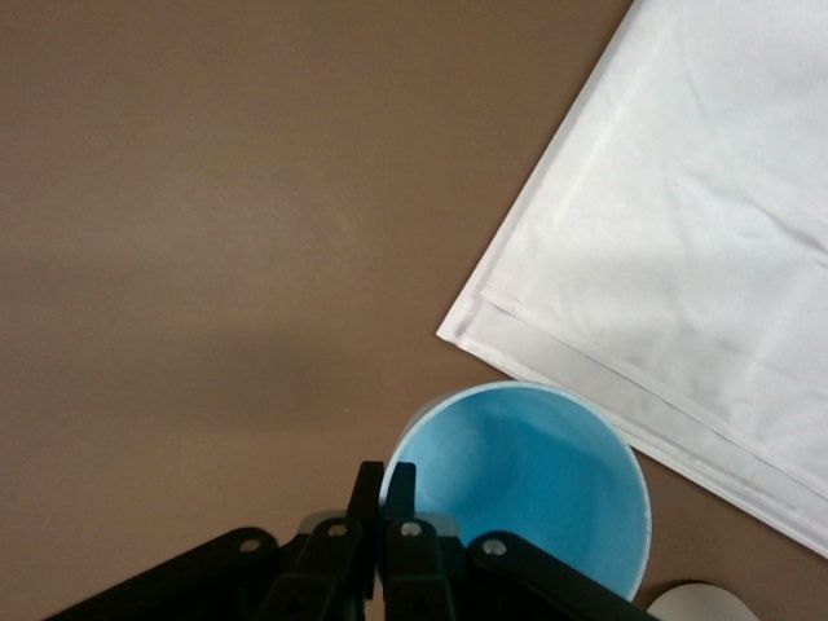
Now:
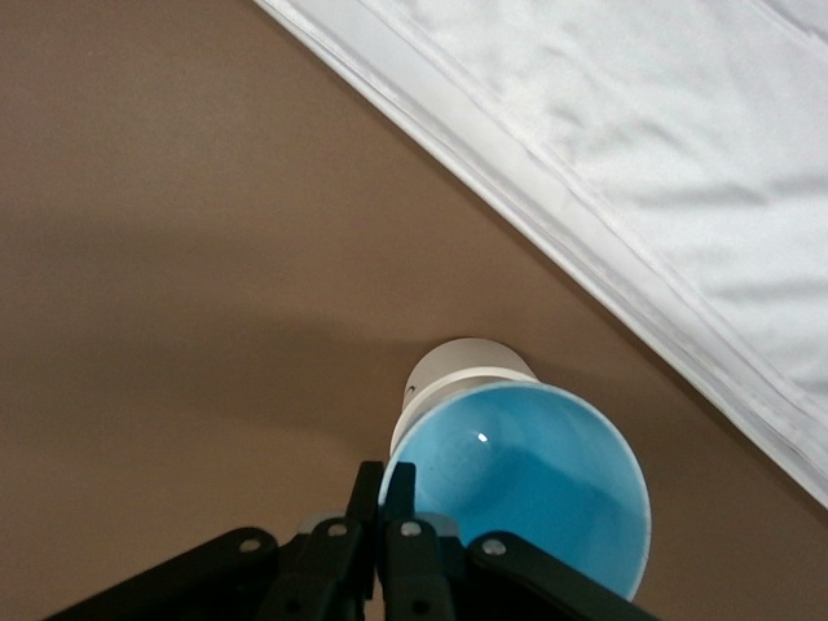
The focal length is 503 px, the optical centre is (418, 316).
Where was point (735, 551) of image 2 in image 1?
out of view
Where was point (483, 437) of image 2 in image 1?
moved
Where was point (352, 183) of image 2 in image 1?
hidden
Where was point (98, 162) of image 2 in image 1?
hidden
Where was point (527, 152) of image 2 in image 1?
[713, 430]
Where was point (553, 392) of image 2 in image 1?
moved
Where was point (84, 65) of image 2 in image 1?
[346, 421]
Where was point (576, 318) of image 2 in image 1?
[772, 549]
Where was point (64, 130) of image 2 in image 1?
[333, 471]
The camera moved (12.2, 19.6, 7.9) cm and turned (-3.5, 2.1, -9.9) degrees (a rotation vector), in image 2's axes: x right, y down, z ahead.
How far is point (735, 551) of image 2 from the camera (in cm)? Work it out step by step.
In image 1: out of view, so can't triangulate
Estimated depth ~ 35.0 cm
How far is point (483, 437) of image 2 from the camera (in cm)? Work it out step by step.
In image 1: it moved, so can't triangulate
Estimated depth ~ 22.6 cm
